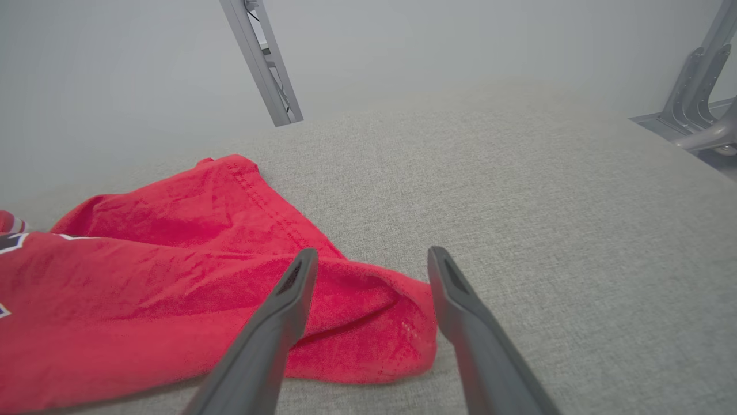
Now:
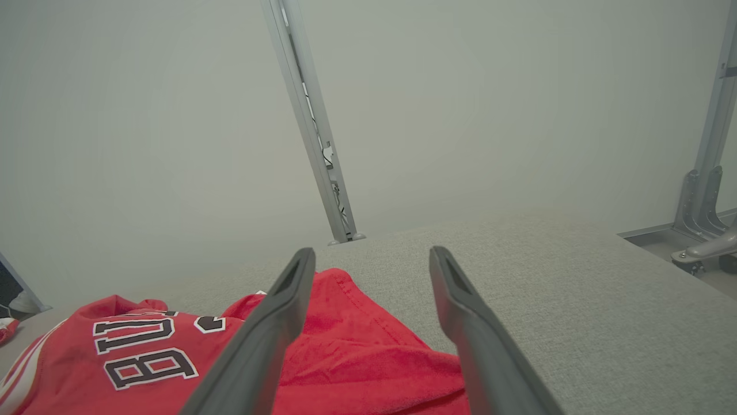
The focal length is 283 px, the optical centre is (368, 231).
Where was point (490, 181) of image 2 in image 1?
[467, 50]
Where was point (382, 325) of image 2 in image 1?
[287, 231]
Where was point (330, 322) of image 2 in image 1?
[215, 229]
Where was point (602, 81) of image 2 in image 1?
out of view
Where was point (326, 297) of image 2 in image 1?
[214, 194]
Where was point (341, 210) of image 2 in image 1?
[280, 88]
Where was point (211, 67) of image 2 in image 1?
out of view
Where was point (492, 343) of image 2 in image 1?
on the gripper
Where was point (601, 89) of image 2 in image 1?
out of view
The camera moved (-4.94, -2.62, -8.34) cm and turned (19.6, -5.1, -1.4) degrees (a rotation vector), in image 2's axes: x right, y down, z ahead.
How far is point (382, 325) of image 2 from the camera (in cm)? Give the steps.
Match in image 1: (287, 231)
Lens distortion: small
Corrected for the turn = (287, 231) rotated by (-19.6, 5.1, 1.4) degrees = (309, 329)
Disparity in x = 309 - 382 = -73 px
Pixels from centre = 309 - 368 = -59 px
Depth = (focal length * move right - pixels from centre * move ahead) / disparity = (283 * (-4.94) - (-59) * (-8.34)) / (-73) = (-1398.02 - 492.06) / (-73) = -1890.08 / (-73) = 25.9 cm
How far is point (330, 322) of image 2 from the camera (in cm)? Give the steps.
Match in image 1: (215, 229)
Lens distortion: small
Corrected for the turn = (215, 229) rotated by (-19.6, 5.1, 1.4) degrees = (238, 324)
Disparity in x = 238 - 330 = -92 px
Pixels from centre = 238 - 368 = -130 px
Depth = (focal length * move right - pixels from centre * move ahead) / disparity = (283 * (-4.94) - (-130) * (-8.34)) / (-92) = (-1398.02 - 1084.2) / (-92) = -2482.22 / (-92) = 27.0 cm
